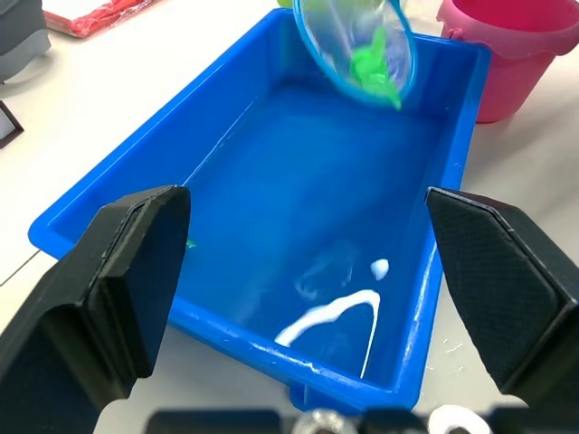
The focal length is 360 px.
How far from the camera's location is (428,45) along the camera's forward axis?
0.940 feet

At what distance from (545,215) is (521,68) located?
12.5 centimetres

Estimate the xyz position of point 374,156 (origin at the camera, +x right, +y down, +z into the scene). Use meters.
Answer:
(0.073, -0.047, 0.297)

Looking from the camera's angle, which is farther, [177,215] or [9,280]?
[9,280]

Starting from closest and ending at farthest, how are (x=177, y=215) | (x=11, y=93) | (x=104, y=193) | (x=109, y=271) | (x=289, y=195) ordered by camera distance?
(x=109, y=271), (x=177, y=215), (x=104, y=193), (x=289, y=195), (x=11, y=93)

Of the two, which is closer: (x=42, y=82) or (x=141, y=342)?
(x=141, y=342)

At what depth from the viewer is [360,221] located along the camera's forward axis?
256mm

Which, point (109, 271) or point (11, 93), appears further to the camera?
point (11, 93)

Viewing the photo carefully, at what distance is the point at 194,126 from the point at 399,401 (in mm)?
221

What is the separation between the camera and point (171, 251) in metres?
0.08

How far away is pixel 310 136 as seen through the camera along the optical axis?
0.32 metres

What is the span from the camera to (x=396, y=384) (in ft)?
0.42

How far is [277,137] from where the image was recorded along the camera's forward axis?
31.7 cm

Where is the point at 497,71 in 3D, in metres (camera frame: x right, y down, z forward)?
(0.179, -0.120, 0.294)

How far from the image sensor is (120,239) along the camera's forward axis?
0.06 metres

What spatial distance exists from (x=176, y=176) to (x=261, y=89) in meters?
0.13

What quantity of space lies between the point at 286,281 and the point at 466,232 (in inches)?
6.32

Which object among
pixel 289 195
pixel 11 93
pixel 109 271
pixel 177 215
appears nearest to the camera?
pixel 109 271

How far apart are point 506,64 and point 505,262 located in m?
0.29

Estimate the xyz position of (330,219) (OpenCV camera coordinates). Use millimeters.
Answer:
(32, 5, 258)

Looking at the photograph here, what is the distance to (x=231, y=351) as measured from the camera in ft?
0.46

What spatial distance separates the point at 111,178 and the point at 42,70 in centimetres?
33.3

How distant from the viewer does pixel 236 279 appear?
23.1 cm
